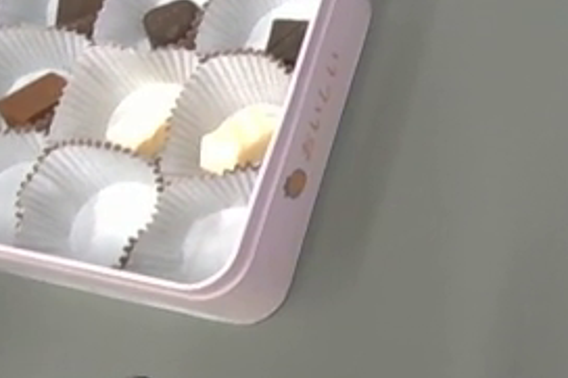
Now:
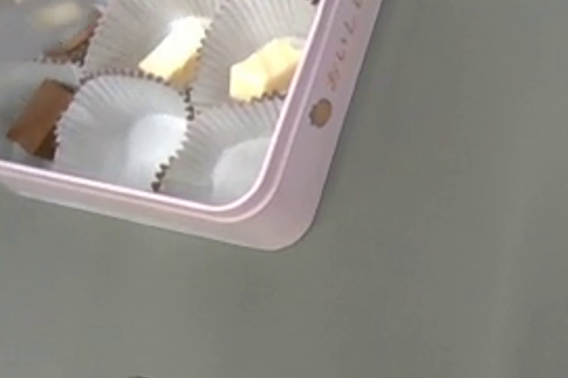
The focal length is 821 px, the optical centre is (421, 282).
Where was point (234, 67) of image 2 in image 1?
[205, 137]
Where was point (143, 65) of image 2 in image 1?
[110, 135]
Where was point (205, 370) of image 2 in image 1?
out of view
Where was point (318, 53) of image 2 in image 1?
[293, 121]
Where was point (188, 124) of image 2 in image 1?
[158, 196]
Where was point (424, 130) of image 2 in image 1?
[401, 200]
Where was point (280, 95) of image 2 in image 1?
[254, 166]
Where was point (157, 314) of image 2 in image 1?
out of view
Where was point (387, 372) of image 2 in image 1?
out of view
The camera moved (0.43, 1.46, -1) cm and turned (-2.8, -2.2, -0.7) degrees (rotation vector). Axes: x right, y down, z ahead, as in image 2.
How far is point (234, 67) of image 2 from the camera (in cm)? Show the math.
Match in image 1: (205, 137)
Lens distortion: small
Without the rotation = (205, 137) rotated by (2.8, 2.2, 0.7) degrees = (238, 94)
Disparity in y = 94 − 67 = 27 px
Pixels from centre = 94 − 282 = -188 px
Depth = (focal length × move down − pixels from centre × move ahead) / disparity = (821 × 1.46 − (-188) × (-1)) / 27 = (1198.66 − 188) / 27 = 1010.66 / 27 = 37.4 cm
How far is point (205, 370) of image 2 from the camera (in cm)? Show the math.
Match in image 1: out of view, so can't triangulate
Depth by eye ≈ 36.9 cm
